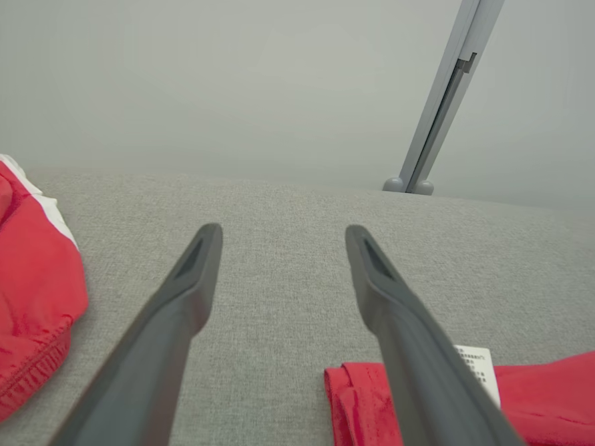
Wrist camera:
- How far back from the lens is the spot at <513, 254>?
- 32 cm
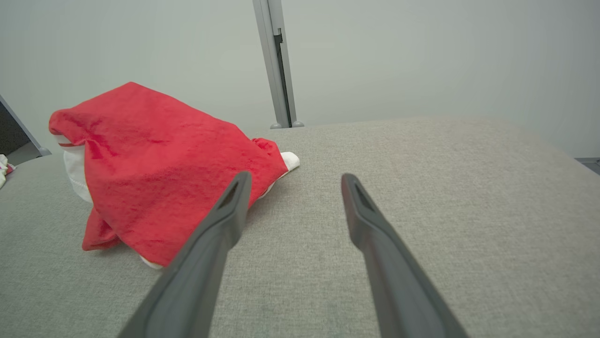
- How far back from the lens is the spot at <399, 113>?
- 67 cm
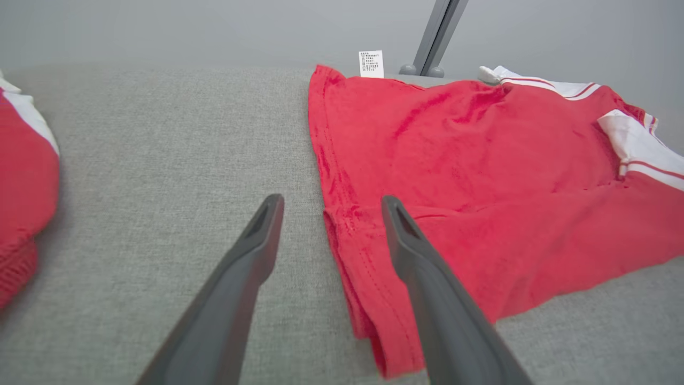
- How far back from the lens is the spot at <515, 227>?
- 17 cm
